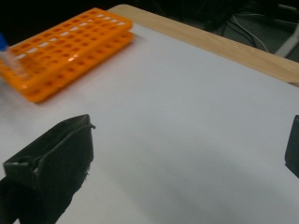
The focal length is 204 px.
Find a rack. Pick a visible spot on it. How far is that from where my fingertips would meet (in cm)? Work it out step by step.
Where the fingertips would meet: at (184, 123), depth ≈ 11.2 cm
Rack: at (64, 51), depth ≈ 35.0 cm
Forward = object depth - fingertip depth = 35.0 - 11.2 = 23.8 cm
Right of the fingertips ≈ -18.9 cm
Down from the fingertips ≈ -11.0 cm
Total distance = sqrt(forward^2 + right^2 + down^2) = sqrt(23.8^2 + (-18.9)^2 + (-11.0)^2) = 32.3 cm
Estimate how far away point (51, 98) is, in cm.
34.5
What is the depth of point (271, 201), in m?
0.223
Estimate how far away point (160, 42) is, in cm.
43.9
